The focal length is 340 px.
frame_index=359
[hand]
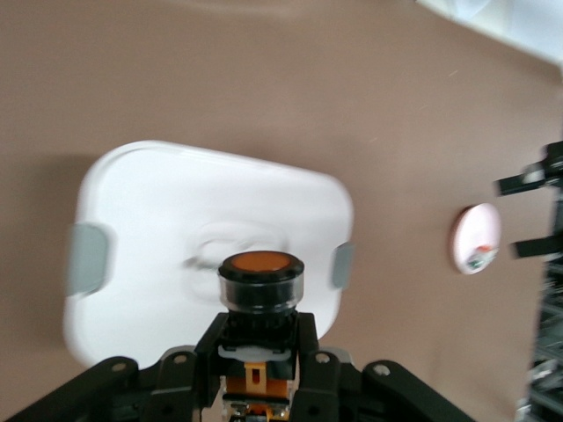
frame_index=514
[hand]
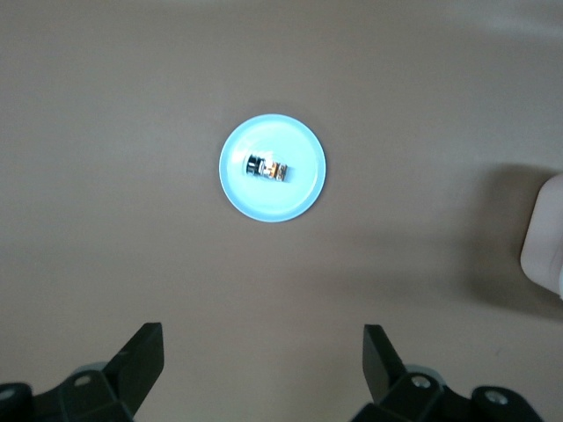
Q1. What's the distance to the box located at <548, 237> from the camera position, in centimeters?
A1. 52.7

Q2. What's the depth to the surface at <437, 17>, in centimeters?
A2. 57.7

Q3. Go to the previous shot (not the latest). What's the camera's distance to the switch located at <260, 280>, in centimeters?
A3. 12.9

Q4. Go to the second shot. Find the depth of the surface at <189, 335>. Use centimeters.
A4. 64.8

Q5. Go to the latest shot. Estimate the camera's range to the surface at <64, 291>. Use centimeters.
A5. 65.6

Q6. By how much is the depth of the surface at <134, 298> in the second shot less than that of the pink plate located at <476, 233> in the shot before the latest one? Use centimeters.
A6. 23.7

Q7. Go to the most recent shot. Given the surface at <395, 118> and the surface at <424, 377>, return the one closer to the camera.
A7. surface at <424, 377>

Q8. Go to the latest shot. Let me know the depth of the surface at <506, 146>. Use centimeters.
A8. 58.7

